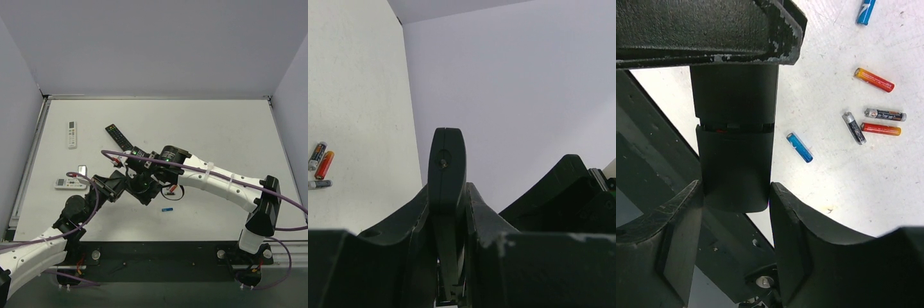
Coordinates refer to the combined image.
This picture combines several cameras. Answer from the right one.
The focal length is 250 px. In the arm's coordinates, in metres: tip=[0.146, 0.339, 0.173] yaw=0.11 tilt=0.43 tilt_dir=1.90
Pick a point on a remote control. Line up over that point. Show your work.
Remote control: at (734, 109)
Going straight down, the gripper lands at: (735, 184)
Gap right in the image ≈ 0.001 m
Gap up in the image ≈ 0.050 m
Image right, in the arm's axes = (cos(yaw), sin(yaw)) = (cos(0.11), sin(0.11)) = (0.994, 0.110)
Image up, in the arm's axes = (-sin(yaw), cos(yaw)) = (-0.110, 0.994)
Move = gap right * image right + gap up * image up = 0.001 * (0.994, 0.110) + 0.050 * (-0.110, 0.994) = (-0.005, 0.050) m
New position = tip + move = (0.146, 0.339) + (-0.005, 0.050) = (0.141, 0.389) m
Length of the move = sqrt((-0.005)^2 + 0.050^2) = 0.050 m
Lined up before the move (within 0.02 m)? 0.050 >= 0.02, so no
